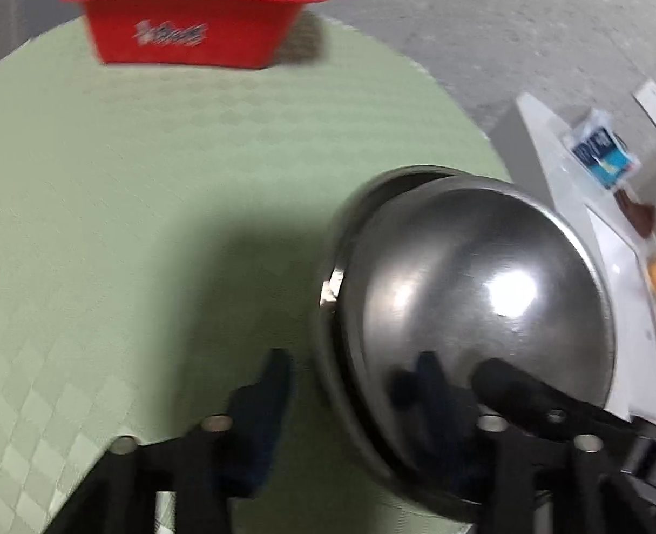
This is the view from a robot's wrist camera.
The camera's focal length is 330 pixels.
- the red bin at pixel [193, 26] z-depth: 212 mm
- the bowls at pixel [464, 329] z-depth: 148 mm
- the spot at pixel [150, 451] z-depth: 71 mm
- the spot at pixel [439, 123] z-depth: 337 mm
